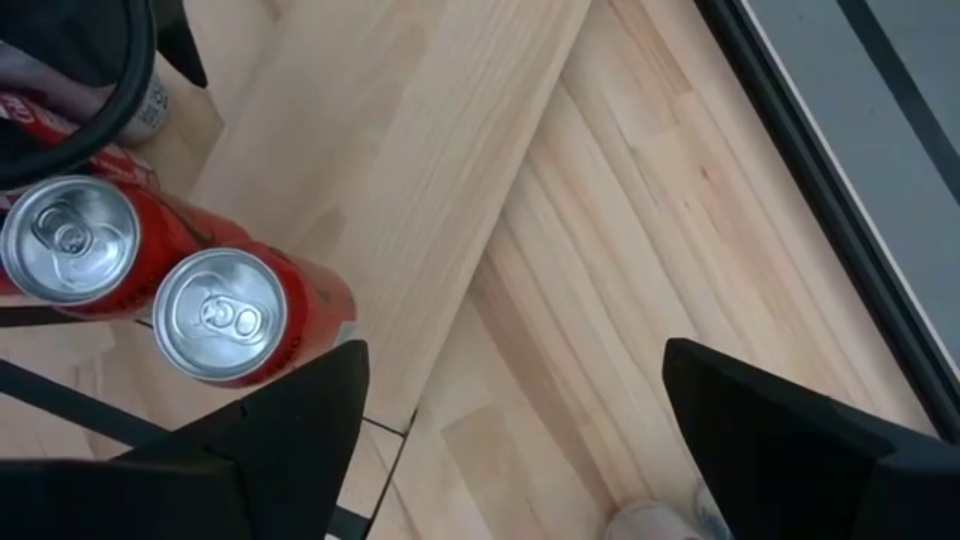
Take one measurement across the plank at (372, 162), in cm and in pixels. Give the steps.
Actual size ≈ 18.8 cm
Edge pixels: (243, 107), (495, 216)
Apparent size = √((495 - 243)² + (216 - 107)²) = 275 px
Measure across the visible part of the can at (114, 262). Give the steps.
Actual size ≈ 5.9 cm
Edge pixels: (96, 318), (140, 186)
Apparent size = √((140 - 96)² + (318 - 186)²) = 139 px
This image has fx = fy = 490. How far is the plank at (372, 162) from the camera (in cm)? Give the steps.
Depth = focal length × actual size / apparent size = 490 × 18.8 / 275 = 33.5 cm
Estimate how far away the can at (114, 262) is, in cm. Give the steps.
Depth = focal length × actual size / apparent size = 490 × 5.9 / 139 = 20.8 cm
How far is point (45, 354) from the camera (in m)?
0.354
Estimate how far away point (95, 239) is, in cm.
19.9
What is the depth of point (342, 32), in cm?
34.1
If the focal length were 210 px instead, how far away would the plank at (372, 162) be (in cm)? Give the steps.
Depth = focal length × actual size / apparent size = 210 × 18.8 / 275 = 14.4 cm
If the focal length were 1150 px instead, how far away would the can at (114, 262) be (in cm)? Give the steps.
Depth = focal length × actual size / apparent size = 1150 × 5.9 / 139 = 48.8 cm
